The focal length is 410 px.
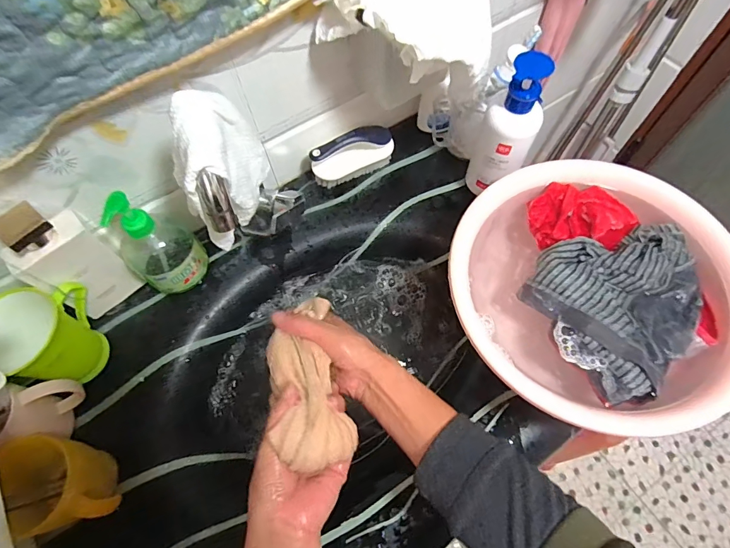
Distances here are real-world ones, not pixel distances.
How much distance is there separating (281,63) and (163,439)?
47.7cm

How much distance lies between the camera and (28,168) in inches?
15.90

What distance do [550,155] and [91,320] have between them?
110.7 centimetres

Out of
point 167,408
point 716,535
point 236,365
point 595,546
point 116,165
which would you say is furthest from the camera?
point 716,535

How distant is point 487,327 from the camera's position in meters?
0.437

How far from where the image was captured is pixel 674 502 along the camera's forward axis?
3.734 feet

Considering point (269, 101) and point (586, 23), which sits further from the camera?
point (586, 23)

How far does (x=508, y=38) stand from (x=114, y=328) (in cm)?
76.2

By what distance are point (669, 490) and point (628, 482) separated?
112 millimetres

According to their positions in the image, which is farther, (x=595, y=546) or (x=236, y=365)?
(x=236, y=365)

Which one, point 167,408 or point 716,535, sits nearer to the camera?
point 167,408

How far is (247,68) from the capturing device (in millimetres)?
465

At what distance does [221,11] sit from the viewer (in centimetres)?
37.0

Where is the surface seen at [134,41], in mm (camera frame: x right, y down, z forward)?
(-196, -197, 345)

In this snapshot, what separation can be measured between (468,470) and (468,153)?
0.456 meters

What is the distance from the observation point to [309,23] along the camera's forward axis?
46.5 centimetres

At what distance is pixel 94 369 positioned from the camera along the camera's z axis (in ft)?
1.632

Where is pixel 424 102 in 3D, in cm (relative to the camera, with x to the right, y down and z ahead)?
(9.3, -27.1, 64.2)

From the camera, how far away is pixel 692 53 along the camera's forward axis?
3.175ft

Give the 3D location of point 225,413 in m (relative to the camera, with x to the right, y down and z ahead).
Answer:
(-0.188, 0.187, 0.546)

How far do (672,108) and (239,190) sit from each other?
46.27 inches

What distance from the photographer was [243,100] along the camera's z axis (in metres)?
0.488

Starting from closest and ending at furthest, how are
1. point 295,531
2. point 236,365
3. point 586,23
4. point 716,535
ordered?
point 295,531 < point 236,365 < point 586,23 < point 716,535
